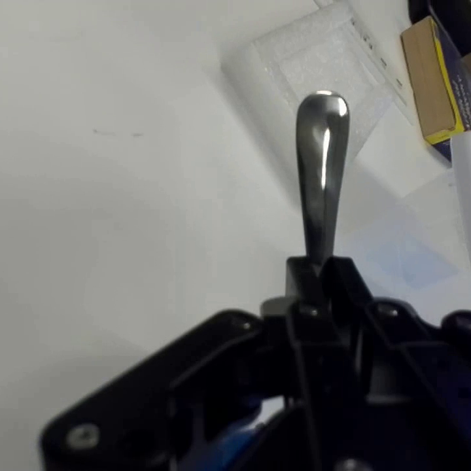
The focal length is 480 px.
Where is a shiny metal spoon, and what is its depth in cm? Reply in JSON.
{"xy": [322, 112], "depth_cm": 17.4}
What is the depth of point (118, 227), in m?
0.23
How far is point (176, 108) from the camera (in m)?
0.29
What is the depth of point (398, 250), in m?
0.36
